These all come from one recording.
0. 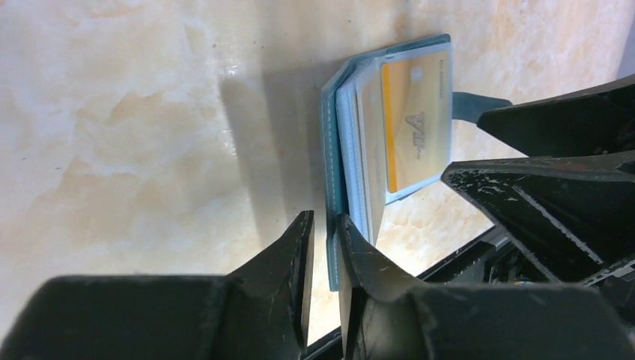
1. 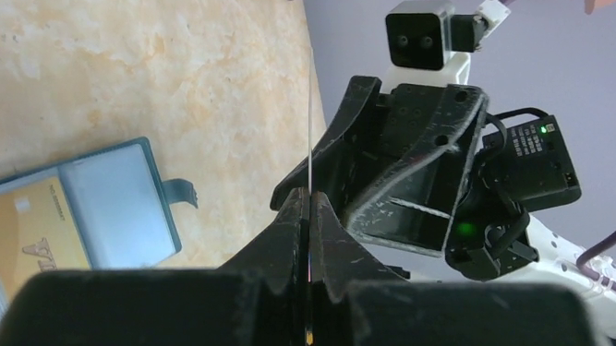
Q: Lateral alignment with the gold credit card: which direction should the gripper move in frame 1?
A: left
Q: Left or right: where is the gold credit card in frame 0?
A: right
